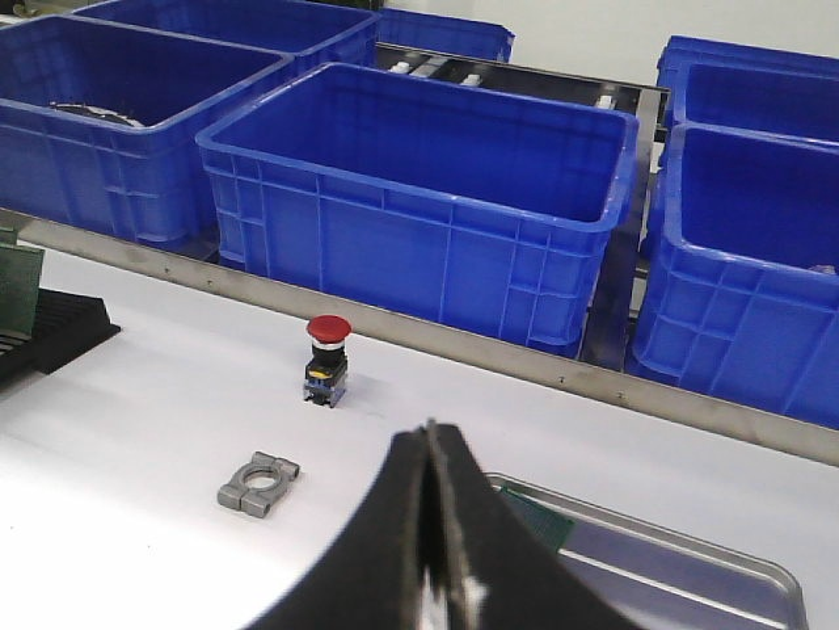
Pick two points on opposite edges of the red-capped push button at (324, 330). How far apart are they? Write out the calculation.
Physical span ~ 3.7 cm
Opposite edges: (307, 330), (350, 330)
Span in the image = 350 - 307 = 43 px
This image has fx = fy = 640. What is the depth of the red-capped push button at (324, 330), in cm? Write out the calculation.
Depth = focal length * physical span / span in the image = 640 * 3.7 / 43 = 55.1 cm
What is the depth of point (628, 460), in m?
0.56
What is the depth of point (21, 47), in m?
0.96
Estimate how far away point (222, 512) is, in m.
0.47
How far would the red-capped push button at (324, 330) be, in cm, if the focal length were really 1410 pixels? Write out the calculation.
Depth = focal length * physical span / span in the image = 1410 * 3.7 / 43 = 121.3 cm
